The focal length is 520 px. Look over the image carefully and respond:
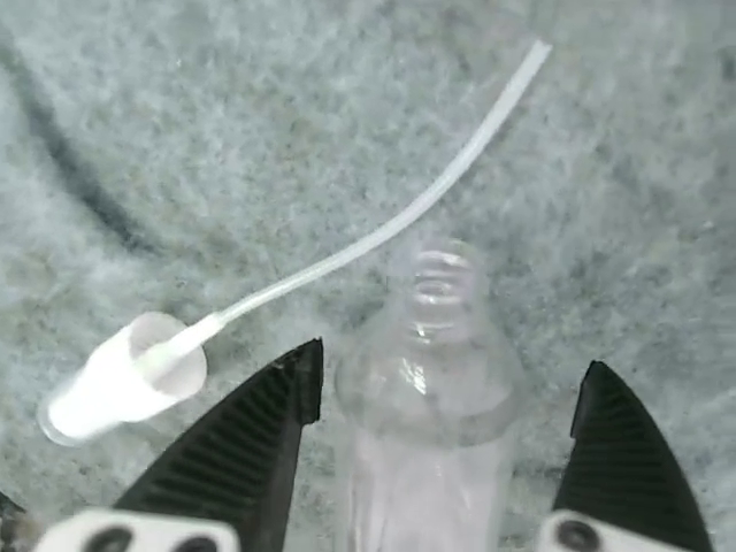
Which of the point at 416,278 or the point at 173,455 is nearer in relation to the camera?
the point at 173,455

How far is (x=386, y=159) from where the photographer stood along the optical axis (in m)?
0.119

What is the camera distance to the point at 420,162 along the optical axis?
4.71 inches

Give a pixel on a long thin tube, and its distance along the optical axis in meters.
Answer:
(271,292), 0.132 meters

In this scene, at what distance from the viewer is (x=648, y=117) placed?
11.5 centimetres

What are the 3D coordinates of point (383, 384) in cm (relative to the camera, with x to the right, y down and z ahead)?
(0.1, 3.0, 14.4)

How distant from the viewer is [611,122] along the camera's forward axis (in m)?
0.116

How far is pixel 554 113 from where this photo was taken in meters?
0.115

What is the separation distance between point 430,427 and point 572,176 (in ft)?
0.246

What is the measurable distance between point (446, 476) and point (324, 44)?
116 millimetres

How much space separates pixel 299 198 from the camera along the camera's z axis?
124mm

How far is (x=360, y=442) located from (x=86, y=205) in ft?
0.316

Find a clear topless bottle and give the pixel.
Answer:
(431, 403)

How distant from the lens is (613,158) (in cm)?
11.9

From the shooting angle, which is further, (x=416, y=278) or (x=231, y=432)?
(x=416, y=278)

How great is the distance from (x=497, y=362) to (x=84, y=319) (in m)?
0.111

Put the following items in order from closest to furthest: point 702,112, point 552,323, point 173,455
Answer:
point 173,455 < point 702,112 < point 552,323

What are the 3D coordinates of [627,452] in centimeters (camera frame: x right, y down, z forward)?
(4.5, 3.1, 9.4)

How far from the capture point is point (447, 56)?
11.1 cm
